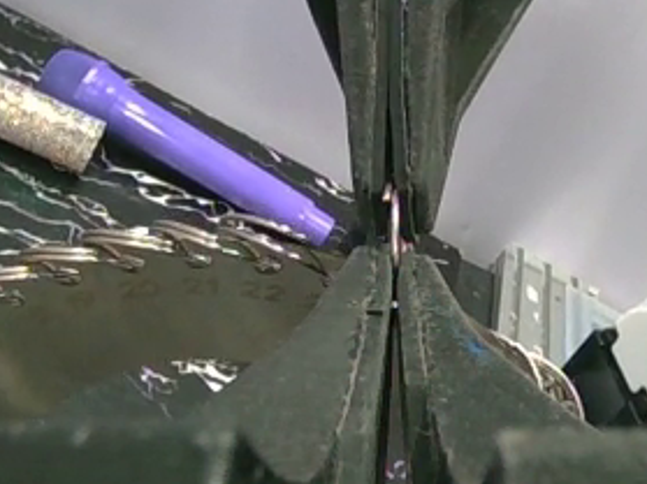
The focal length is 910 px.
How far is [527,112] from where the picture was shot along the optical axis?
2.427 feet

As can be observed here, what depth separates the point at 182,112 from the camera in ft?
2.48

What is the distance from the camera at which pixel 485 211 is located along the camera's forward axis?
80.1 centimetres

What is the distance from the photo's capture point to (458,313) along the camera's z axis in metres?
0.11

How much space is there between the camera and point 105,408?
517 millimetres

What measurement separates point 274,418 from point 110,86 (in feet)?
1.96

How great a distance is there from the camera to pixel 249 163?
68.1cm

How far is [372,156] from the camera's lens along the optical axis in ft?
0.49

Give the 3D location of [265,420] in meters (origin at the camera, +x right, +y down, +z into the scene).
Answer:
(-0.005, 0.016, 0.083)

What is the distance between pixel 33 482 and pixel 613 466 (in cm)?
2.2

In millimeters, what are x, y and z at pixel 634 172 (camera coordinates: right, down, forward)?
(264, -59, 750)

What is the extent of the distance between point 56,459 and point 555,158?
757 millimetres

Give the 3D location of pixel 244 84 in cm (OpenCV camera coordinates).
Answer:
(-6.5, -13.3, 76.4)

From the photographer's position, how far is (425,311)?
11.2 cm

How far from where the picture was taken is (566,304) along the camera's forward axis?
0.79 meters

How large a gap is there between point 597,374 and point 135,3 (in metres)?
0.48
